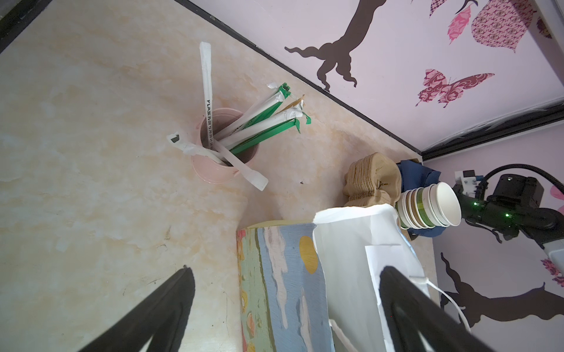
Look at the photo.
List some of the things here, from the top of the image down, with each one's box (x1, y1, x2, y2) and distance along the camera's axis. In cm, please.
paper-wrapped straw: [199, 42, 214, 149], 23.4 cm
dark blue cloth: [397, 160, 445, 237], 62.8 cm

